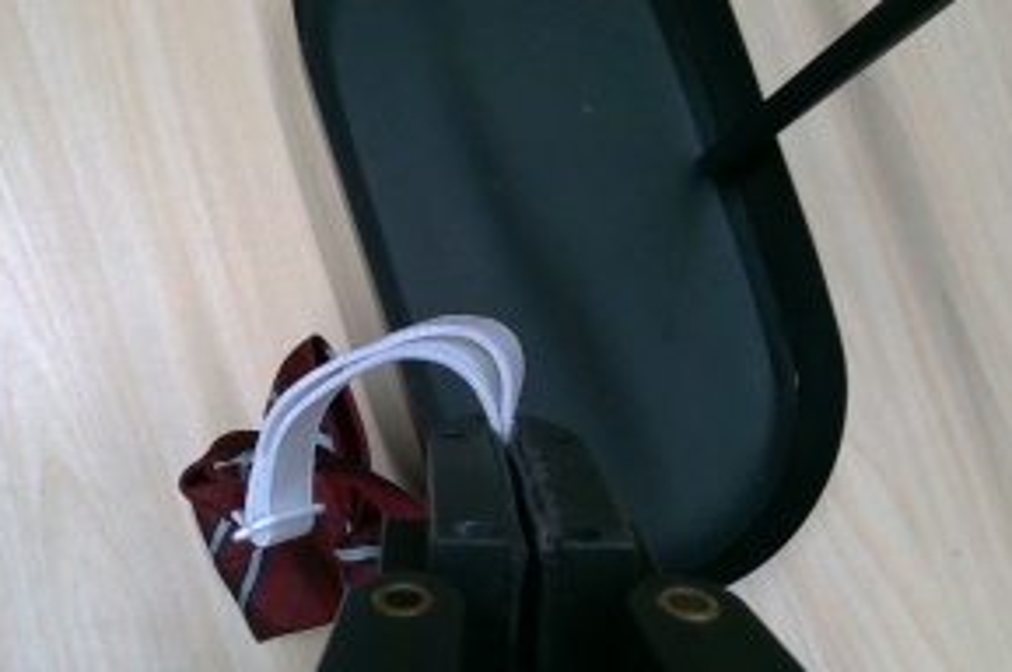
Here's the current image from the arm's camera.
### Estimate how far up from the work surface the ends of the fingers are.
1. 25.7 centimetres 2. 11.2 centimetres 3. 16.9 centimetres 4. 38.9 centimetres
3

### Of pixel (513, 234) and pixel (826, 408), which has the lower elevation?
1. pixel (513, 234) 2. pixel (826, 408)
1

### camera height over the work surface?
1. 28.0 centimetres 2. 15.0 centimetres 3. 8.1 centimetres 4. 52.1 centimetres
1

